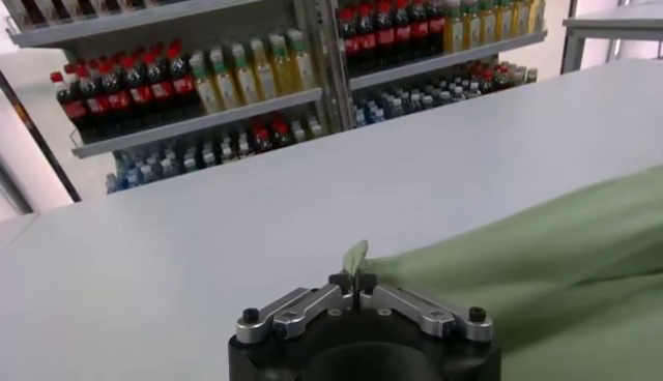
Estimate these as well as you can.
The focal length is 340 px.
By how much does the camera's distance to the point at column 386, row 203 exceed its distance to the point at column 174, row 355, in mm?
126

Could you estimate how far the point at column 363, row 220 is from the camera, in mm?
385

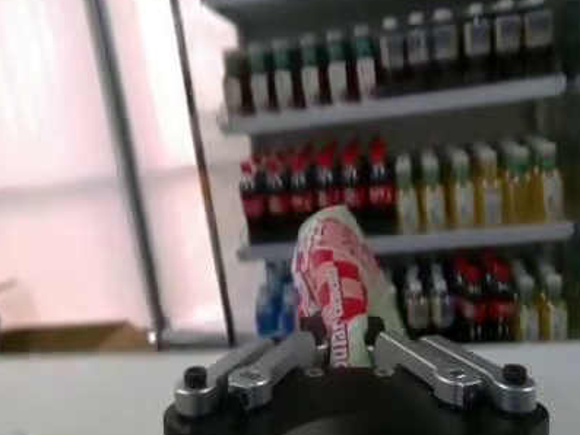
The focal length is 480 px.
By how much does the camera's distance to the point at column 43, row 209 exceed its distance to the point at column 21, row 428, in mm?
1693

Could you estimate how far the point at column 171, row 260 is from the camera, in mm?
2193

